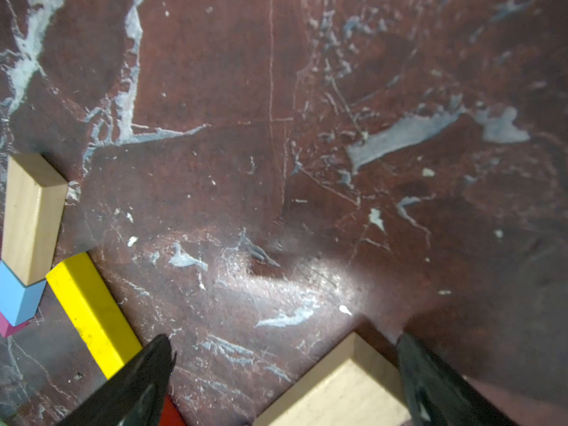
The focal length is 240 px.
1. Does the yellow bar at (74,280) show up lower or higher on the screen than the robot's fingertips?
higher
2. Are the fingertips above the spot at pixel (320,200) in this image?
no
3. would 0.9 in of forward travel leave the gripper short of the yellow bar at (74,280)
yes
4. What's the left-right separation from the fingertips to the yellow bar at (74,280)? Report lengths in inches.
left 5.2 in
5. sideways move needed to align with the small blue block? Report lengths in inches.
left 8.2 in
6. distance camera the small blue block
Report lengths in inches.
around 7.2 in
